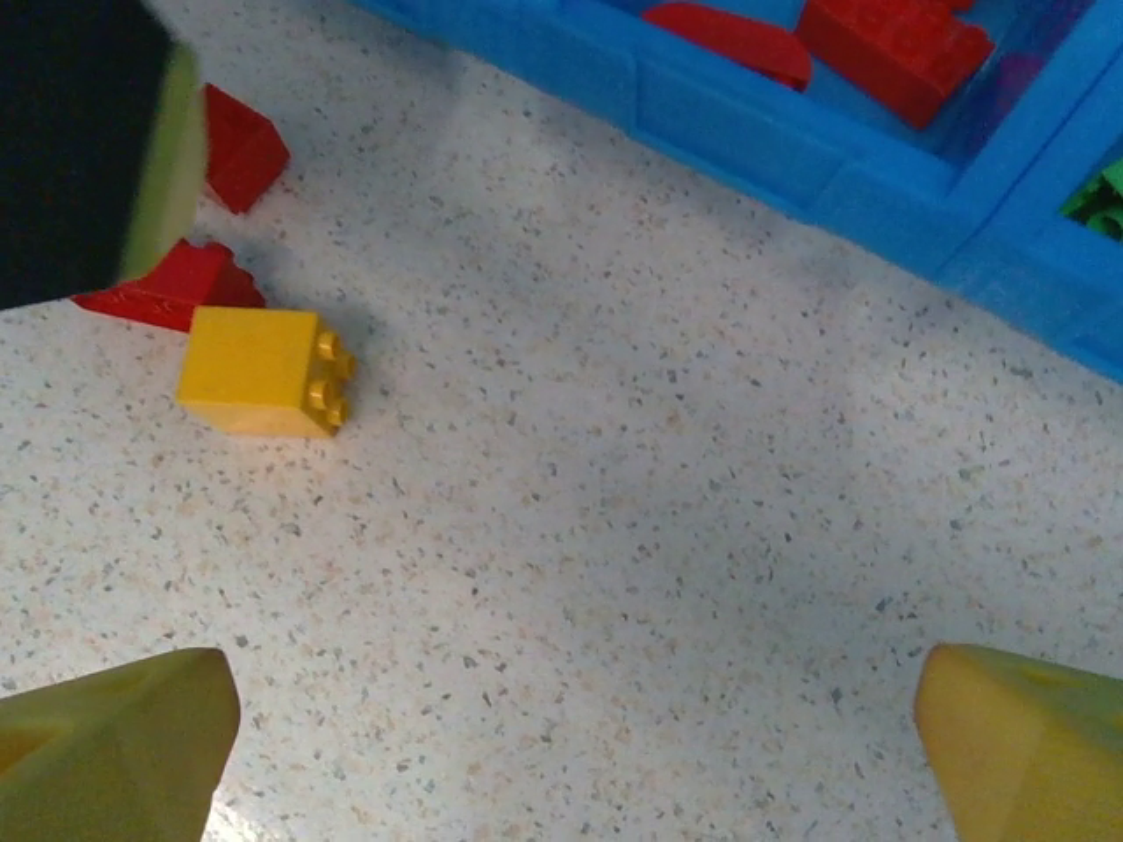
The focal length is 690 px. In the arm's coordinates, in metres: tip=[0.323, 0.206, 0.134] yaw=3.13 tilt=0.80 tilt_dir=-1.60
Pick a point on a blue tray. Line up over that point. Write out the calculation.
Blue tray: pixel (957, 200)
Where the gripper would land: (567, 674)
Gap right in the image ≈ 0.103 m
Gap up in the image ≈ 0.116 m
Image right, in the arm's axes = (cos(yaw), sin(yaw)) = (cos(3.13), sin(3.13)) = (-1.000, 0.012)
Image up, in the arm's axes = (-sin(yaw), cos(yaw)) = (-0.012, -1.000)
Move = gap right × image right + gap up × image up = 0.103 × (-1.000, 0.012) + 0.116 × (-0.012, -1.000) = (-0.104, -0.115) m
New position = tip + move = (0.323, 0.206) + (-0.104, -0.115) = (0.219, 0.091) m
Length of the move = √((-0.104)² + (-0.115)²) = 0.155 m
Lined up before moving (within 0.02 m)? 0.155 ≥ 0.02, so no
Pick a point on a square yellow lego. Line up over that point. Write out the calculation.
Square yellow lego: pixel (267, 372)
Where the gripper would land: (567, 674)
Gap right in the image ≈ -0.088 m
Gap up in the image ≈ 0.085 m
Image right, in the arm's axes = (cos(yaw), sin(yaw)) = (cos(3.13), sin(3.13)) = (-1.000, 0.012)
Image up, in the arm's axes = (-sin(yaw), cos(yaw)) = (-0.012, -1.000)
Move = gap right × image right + gap up × image up = -0.088 × (-1.000, 0.012) + 0.085 × (-0.012, -1.000) = (0.087, -0.086) m
New position = tip + move = (0.323, 0.206) + (0.087, -0.086) = (0.410, 0.120) m
Length of the move = √(0.087² + (-0.086)²) = 0.122 m
Lined up before moving (within 0.02 m)? 0.122 ≥ 0.02, so no
